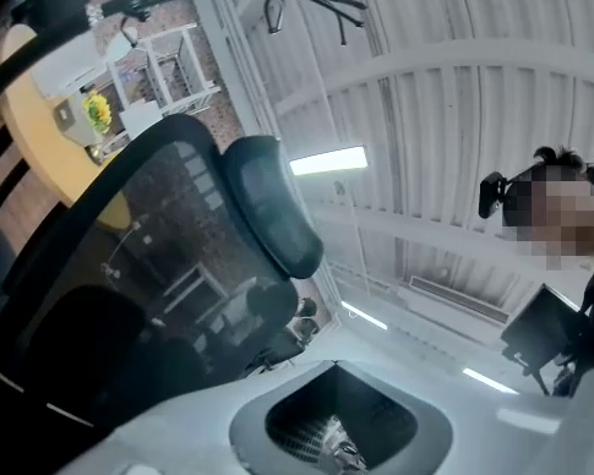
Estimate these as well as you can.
Find the depth of the headrest. Answer in metres. 0.41 m
